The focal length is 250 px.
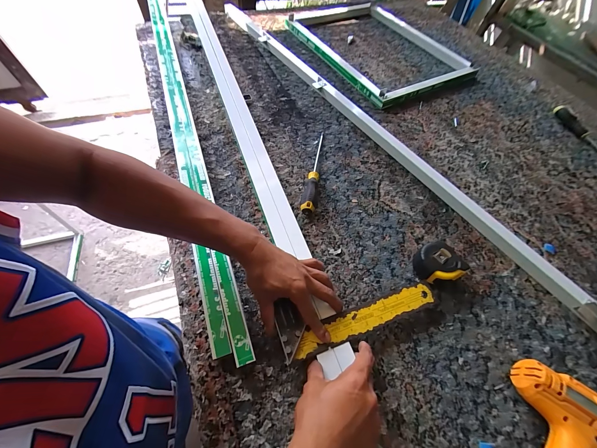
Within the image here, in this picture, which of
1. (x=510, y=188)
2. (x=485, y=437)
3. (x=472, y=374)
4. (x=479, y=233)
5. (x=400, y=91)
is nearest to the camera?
(x=485, y=437)

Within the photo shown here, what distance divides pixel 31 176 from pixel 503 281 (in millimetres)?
676

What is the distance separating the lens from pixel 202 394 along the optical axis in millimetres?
332

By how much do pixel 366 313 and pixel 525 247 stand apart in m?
0.346

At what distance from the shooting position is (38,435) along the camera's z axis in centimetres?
18.3

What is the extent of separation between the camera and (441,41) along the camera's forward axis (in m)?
0.982

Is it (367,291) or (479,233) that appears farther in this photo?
(479,233)

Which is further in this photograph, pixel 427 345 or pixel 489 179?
pixel 489 179

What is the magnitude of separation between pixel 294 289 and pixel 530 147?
0.744m

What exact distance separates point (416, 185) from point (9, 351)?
0.623 meters

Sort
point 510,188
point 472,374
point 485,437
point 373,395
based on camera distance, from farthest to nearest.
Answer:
1. point 510,188
2. point 472,374
3. point 485,437
4. point 373,395

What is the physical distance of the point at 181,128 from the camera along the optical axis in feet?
1.883

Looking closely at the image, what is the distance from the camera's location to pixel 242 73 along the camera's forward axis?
2.398 feet

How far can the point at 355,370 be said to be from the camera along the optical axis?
28.2 centimetres

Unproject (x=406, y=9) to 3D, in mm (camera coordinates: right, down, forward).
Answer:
(468, -927, 1090)

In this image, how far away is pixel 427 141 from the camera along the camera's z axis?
0.635 meters

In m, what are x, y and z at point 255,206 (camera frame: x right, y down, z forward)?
(-0.085, -0.034, 0.498)

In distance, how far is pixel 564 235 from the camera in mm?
511

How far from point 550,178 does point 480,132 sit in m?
0.191

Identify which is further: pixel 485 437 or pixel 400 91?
pixel 400 91

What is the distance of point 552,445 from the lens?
0.305 metres

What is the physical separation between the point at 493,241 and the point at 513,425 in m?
0.297

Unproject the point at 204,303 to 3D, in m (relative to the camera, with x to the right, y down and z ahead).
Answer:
(-0.136, 0.116, 0.366)
